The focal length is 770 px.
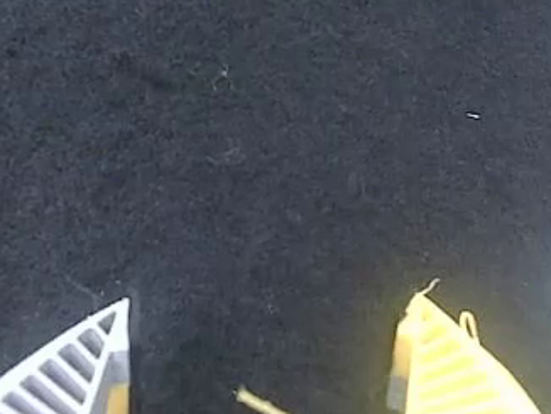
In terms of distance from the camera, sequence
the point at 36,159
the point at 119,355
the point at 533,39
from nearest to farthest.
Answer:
the point at 119,355
the point at 36,159
the point at 533,39

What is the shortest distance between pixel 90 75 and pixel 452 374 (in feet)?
0.364

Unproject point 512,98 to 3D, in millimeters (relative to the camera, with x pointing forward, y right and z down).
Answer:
(228, 68, -31)

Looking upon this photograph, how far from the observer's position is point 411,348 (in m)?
0.127

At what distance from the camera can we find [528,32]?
0.792 feet

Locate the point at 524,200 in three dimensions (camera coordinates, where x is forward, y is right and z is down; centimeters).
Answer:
(21.4, 6.8, -0.2)

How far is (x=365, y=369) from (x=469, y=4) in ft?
0.396

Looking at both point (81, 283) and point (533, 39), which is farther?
point (533, 39)

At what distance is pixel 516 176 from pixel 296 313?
0.262 ft

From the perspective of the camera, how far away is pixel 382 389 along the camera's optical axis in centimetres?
17.7

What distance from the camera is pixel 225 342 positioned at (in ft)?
0.553

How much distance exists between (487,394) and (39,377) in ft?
0.211

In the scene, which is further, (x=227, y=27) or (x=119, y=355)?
(x=227, y=27)

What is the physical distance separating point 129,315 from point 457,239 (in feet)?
0.291

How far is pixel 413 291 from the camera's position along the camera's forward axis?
190mm

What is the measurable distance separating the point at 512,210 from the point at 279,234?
6.9cm

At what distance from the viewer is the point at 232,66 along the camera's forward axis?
0.646ft

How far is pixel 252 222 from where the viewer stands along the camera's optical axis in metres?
0.182

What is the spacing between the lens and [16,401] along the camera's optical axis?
4.15 inches

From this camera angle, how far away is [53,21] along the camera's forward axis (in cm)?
18.3

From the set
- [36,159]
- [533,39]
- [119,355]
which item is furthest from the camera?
[533,39]

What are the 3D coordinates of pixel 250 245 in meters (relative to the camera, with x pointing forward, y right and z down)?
(0.180, -0.006, 0.009)
